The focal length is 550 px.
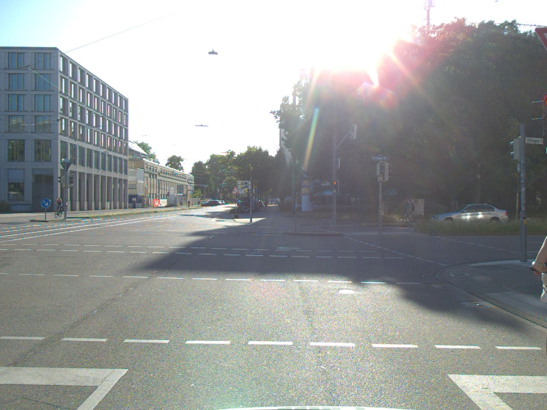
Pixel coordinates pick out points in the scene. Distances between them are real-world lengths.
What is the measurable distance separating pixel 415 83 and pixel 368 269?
31423mm

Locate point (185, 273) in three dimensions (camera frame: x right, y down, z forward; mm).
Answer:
(-1937, 1436, 12285)

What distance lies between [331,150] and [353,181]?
171 inches

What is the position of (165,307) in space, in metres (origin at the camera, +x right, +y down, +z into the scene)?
(-1.57, 1.43, 8.16)

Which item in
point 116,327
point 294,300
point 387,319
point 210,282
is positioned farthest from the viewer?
point 210,282

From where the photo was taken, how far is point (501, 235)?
2359cm

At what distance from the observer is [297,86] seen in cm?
5123

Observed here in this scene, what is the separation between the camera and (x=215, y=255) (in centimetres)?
1623

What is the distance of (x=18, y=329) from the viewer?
6749 mm

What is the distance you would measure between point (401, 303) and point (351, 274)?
3.48 metres

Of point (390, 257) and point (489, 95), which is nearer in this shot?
point (390, 257)

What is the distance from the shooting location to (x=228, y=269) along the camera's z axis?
42.6 ft

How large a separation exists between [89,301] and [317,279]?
4.70 meters

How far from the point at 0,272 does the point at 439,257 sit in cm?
1151

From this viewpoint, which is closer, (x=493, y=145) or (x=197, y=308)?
(x=197, y=308)

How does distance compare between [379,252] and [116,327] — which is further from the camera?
[379,252]

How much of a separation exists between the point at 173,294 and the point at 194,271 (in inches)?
123

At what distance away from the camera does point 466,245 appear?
19.8 meters

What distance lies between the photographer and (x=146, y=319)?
7.38 m

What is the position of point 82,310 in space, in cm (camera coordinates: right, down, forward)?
(-267, 141, 785)

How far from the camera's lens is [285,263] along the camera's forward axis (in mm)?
14351

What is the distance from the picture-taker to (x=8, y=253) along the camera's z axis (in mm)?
15660

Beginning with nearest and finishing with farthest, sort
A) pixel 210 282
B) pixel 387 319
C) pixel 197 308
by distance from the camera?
pixel 387 319
pixel 197 308
pixel 210 282
